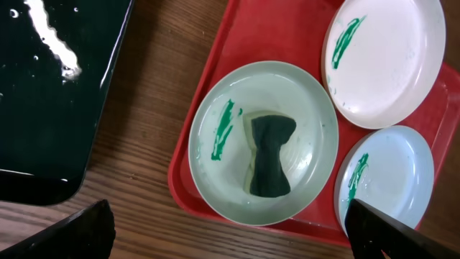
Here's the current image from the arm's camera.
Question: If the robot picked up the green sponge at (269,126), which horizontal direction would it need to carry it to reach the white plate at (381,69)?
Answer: Right

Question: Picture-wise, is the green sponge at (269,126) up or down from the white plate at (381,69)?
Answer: Down

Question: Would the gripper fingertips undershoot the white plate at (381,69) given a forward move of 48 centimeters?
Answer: No

